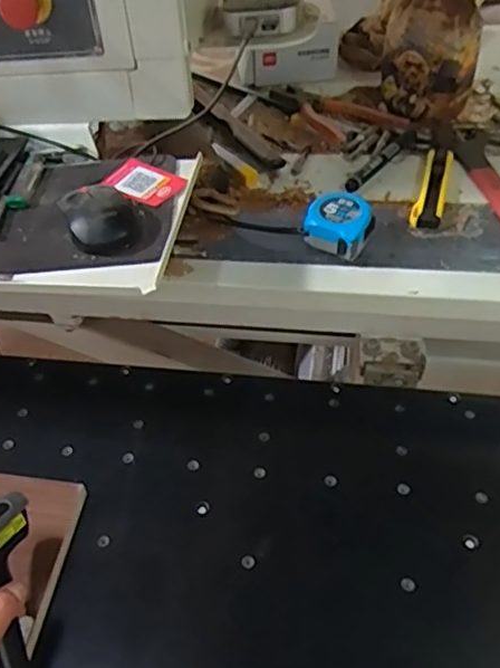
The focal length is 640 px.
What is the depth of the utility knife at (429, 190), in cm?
73.6
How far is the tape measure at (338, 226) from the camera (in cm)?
68.7
